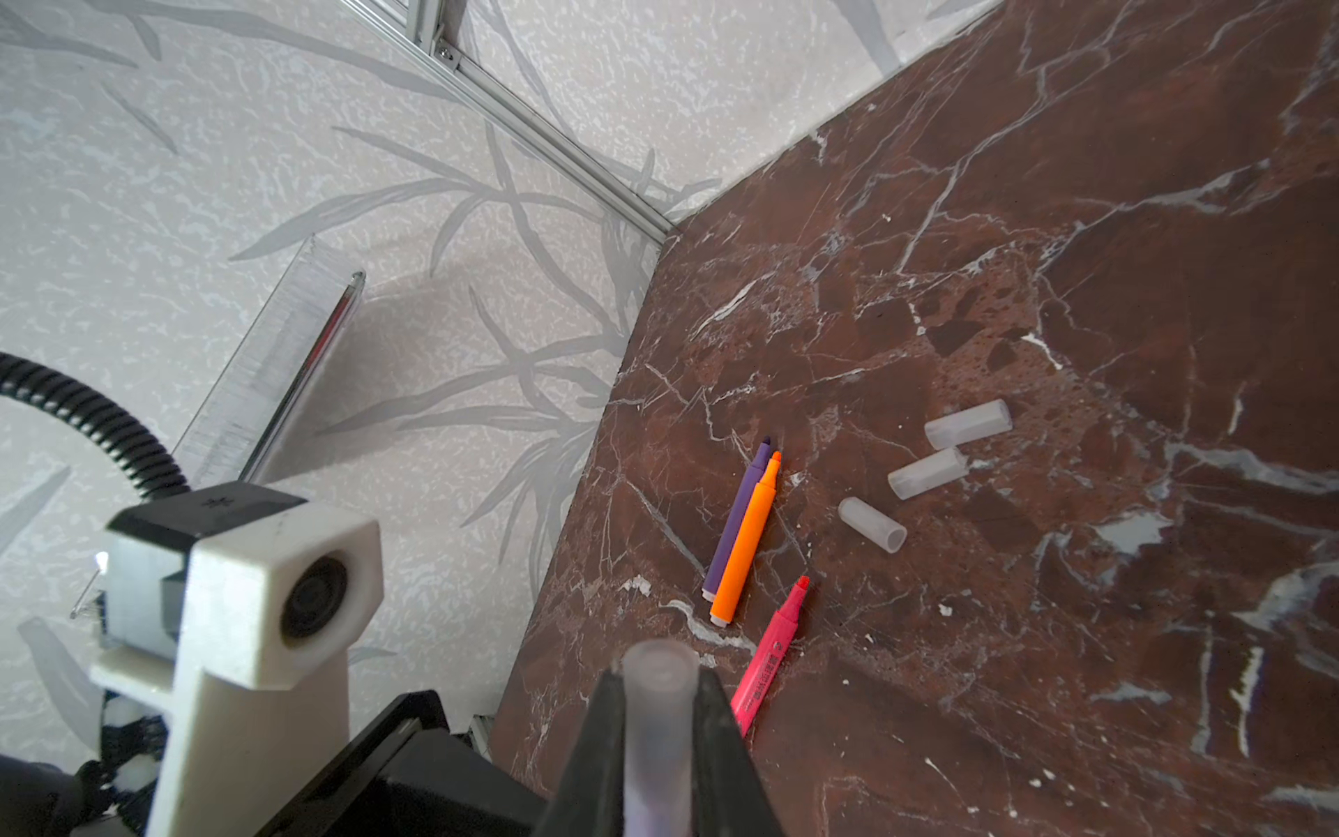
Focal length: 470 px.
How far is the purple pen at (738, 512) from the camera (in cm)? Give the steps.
Real size ≈ 12.3 cm
Edge pixels: (705, 598), (768, 437)
Apparent size = √((768 − 705)² + (598 − 437)²) = 173 px
Depth = focal length × real size ÷ apparent size = 470 × 12.3 ÷ 173 = 33.4 cm
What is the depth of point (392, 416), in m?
0.59
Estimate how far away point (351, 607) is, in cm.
12.0
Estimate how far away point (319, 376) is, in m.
0.56
